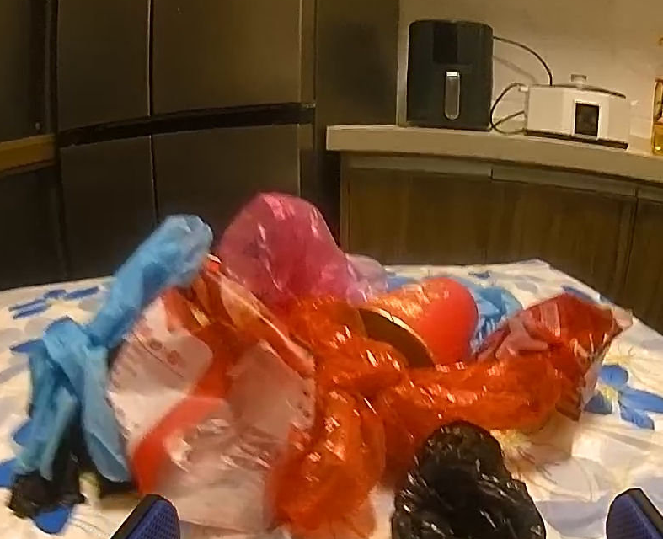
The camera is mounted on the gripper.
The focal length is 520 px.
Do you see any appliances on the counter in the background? Yes, there are.
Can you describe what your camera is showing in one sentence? A pile of crumpled plastic bags in various colours lies on a table with a blue-and-white floral cover, with kitchen cabinets and a counter behind it.
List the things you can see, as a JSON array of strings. ["plastic bags", "table with floral cover", "black appliance", "white appliance with lid", "counter", "cabinets", "power cords", "gripper tips"]
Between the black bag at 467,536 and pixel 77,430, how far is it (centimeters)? 19.1
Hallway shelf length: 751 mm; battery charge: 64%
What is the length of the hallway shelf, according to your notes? 751 mm
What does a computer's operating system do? It manages the computer's hardware and lets other programs run on it.
